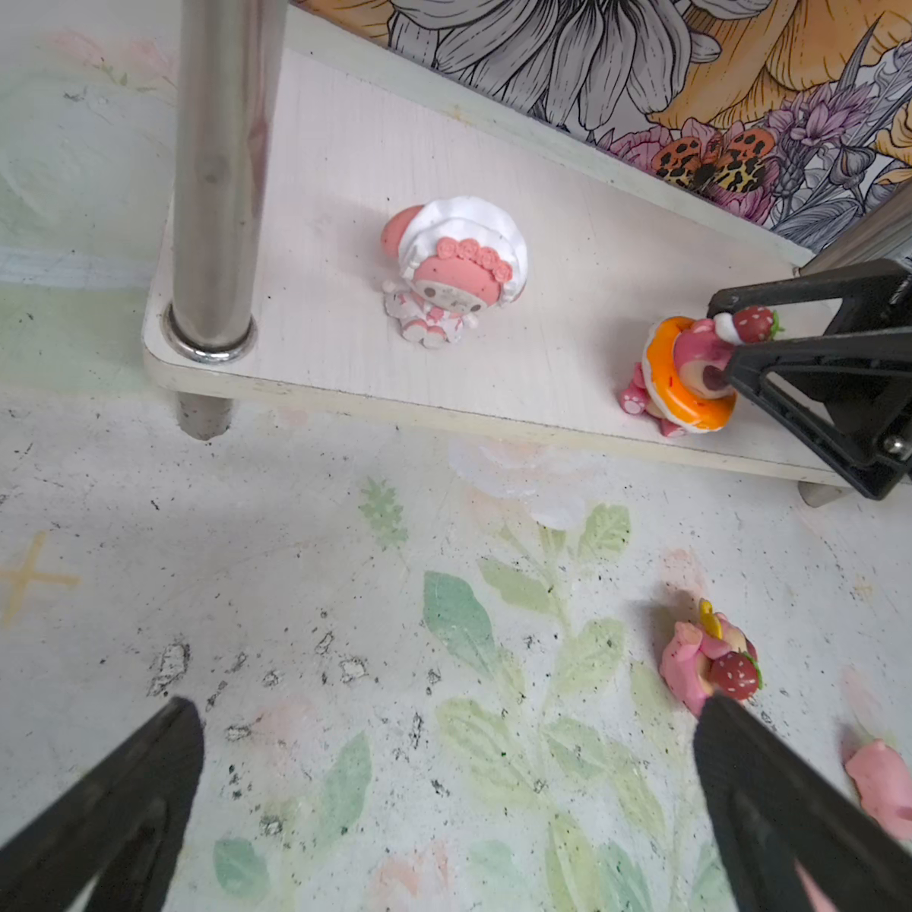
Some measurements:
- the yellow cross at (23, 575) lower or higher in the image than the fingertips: higher
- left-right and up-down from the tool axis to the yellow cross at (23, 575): 153 millimetres to the left, 37 millimetres down
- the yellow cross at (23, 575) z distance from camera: 185 millimetres
